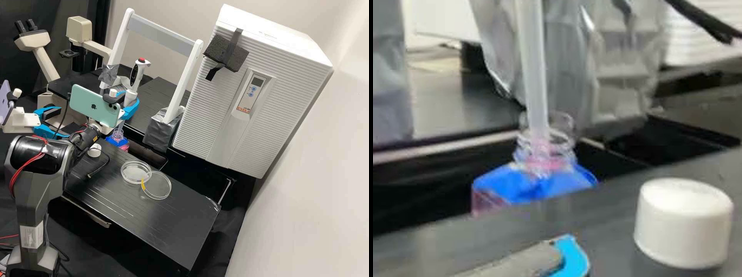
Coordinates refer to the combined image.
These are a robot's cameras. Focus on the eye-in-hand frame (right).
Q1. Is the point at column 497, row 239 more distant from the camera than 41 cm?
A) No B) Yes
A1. A)

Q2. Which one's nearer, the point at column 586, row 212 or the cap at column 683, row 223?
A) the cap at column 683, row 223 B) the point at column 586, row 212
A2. A)

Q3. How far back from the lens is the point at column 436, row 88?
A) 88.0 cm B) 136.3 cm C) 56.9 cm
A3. C)

